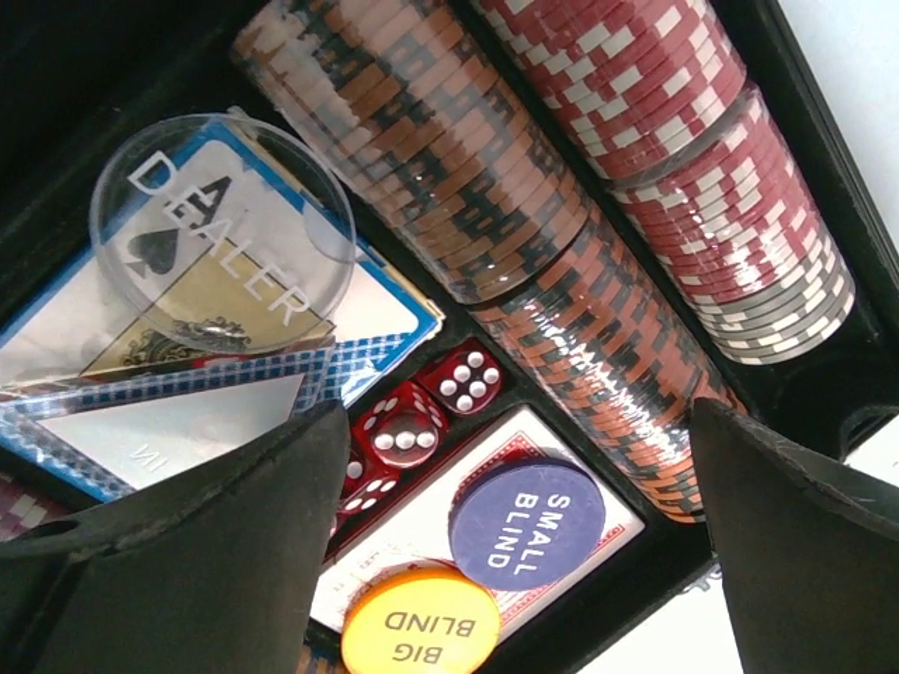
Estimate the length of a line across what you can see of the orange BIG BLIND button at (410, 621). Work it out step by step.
Real size ≈ 4.7 cm
Edges: (346, 621), (499, 621)
Size in pixels = 499 - 346 = 153 px
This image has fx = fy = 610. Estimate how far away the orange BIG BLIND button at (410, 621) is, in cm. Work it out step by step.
Depth = focal length × real size / size in pixels = 610 × 4.7 / 153 = 18.7 cm
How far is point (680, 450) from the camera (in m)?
0.16
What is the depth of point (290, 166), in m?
0.12
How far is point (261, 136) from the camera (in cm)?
12.0
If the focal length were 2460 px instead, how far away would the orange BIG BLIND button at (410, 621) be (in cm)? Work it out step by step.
Depth = focal length × real size / size in pixels = 2460 × 4.7 / 153 = 75.6 cm
